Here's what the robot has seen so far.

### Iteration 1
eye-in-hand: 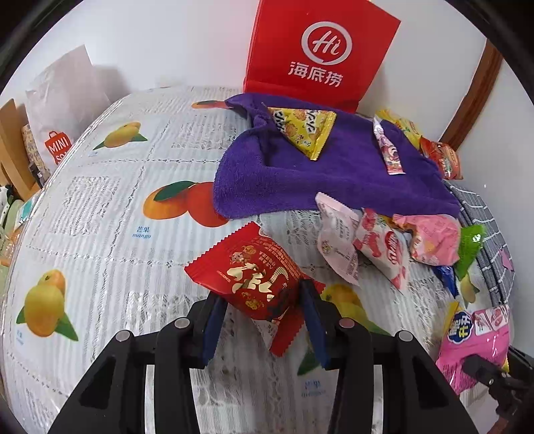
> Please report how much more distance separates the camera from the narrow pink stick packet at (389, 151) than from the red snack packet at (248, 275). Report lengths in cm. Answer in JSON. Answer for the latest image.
{"estimate_cm": 17.0}

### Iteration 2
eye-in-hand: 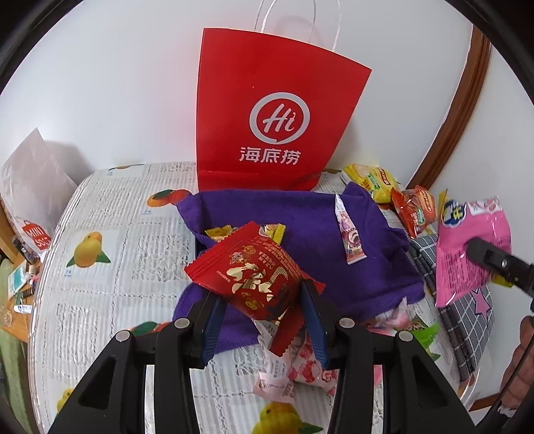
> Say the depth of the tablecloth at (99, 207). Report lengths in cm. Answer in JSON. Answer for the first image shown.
{"estimate_cm": 15.1}
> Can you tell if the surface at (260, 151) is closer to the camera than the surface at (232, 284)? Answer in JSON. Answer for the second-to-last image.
{"estimate": false}

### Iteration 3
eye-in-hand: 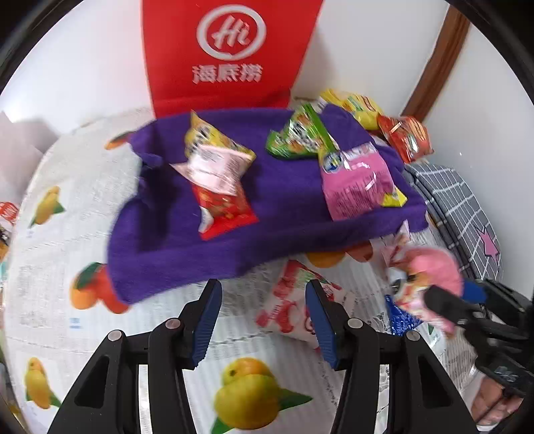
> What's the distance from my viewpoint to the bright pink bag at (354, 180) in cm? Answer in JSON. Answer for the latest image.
{"estimate_cm": 20.3}

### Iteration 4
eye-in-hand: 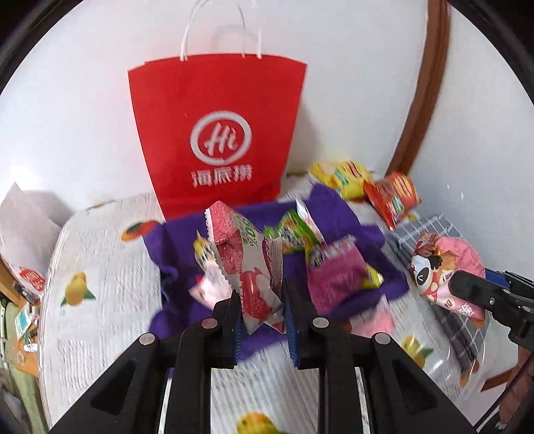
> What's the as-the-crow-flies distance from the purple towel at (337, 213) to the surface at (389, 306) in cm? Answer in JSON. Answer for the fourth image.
{"estimate_cm": 19.2}
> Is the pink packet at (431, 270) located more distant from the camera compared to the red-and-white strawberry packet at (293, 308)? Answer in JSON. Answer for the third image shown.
{"estimate": false}
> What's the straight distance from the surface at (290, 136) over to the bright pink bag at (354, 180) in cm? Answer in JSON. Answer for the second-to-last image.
{"estimate_cm": 9.1}
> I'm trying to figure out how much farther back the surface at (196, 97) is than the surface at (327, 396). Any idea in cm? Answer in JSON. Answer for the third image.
{"estimate_cm": 11.5}
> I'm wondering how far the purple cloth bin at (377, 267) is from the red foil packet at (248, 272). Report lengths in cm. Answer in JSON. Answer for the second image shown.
{"estimate_cm": 28.4}
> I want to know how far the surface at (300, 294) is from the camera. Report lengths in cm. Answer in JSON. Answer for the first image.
{"estimate_cm": 11.2}
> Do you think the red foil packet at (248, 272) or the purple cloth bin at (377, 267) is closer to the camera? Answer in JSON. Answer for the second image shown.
{"estimate": "red foil packet"}
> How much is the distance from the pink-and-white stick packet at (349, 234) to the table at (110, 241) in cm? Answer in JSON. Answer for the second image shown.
{"estimate_cm": 37.5}
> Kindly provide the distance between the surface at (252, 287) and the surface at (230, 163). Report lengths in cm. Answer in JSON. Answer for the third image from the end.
{"estimate_cm": 25.2}
